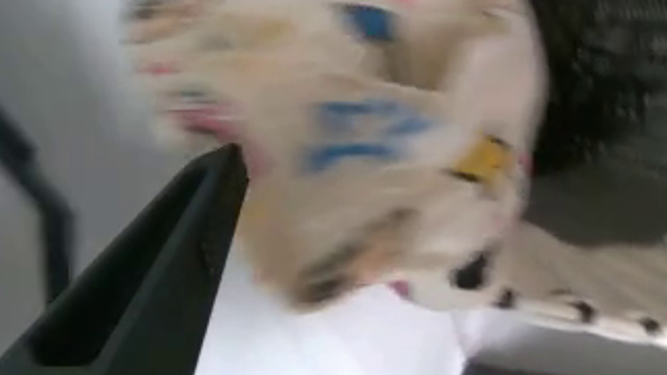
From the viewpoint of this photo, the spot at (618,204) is 0.462 meters away.
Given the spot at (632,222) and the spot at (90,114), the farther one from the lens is the spot at (90,114).
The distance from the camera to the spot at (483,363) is 0.758 meters.
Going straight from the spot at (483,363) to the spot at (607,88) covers 0.344 meters.
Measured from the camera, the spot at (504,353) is 0.765 meters away.
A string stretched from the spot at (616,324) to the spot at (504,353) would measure 0.564 meters.
